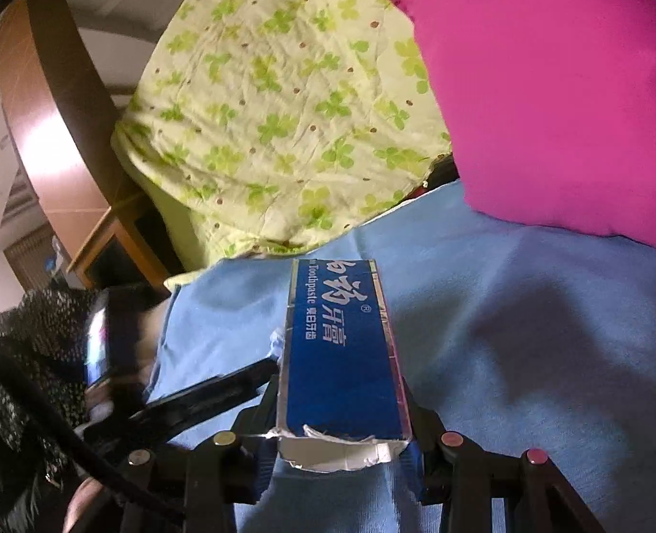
**I'd like the distance from the camera to the spot at (x=340, y=89).**
30.0 inches.

**I'd like the distance from the camera to the spot at (x=492, y=423).**
5.8 inches.

**I'd like the distance from the camera to the spot at (x=524, y=121).**
8.8 inches.

